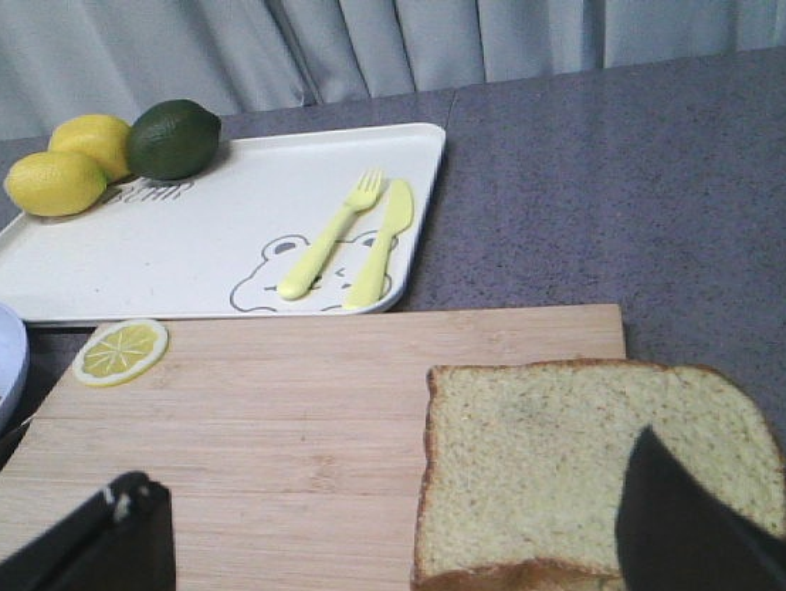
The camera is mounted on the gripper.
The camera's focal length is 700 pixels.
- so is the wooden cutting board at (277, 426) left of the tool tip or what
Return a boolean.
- true
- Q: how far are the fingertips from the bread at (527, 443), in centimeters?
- 19.7 cm
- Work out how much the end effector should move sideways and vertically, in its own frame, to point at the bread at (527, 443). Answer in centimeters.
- right: 6.1 cm, then down: 8.4 cm
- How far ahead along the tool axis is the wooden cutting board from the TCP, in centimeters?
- 22.2 cm
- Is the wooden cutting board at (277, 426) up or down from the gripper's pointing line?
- down
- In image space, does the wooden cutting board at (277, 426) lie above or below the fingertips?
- above
